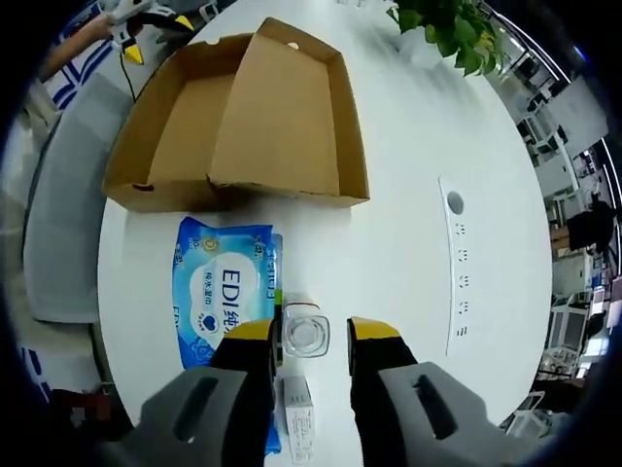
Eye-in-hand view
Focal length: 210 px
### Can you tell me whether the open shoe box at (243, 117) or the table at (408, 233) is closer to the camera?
The open shoe box is nearer the lens.

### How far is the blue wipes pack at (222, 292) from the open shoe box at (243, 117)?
About 18 centimeters, straight-line.

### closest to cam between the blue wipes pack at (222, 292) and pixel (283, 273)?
The blue wipes pack at (222, 292), it seems.

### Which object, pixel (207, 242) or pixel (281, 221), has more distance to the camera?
Farther: pixel (281, 221)

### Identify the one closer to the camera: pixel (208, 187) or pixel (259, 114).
Pixel (208, 187) sits closer.

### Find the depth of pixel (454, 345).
Around 23 centimeters.

